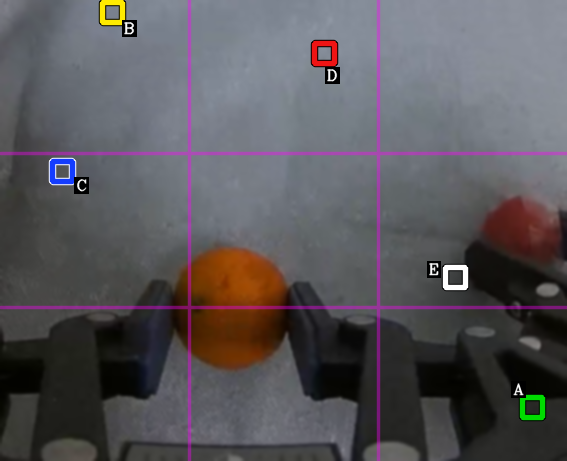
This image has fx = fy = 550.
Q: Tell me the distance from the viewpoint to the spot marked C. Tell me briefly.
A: Somewhere near 19.6 cm.
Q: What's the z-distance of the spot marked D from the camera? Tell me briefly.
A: The camera is 22.4 cm from the spot marked D.
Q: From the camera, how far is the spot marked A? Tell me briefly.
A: It's 7.2 cm away.
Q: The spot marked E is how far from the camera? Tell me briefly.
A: Its depth is about 20.4 cm.
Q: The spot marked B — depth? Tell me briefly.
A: That's 21.7 cm.
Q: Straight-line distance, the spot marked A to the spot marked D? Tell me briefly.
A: ~18.3 cm
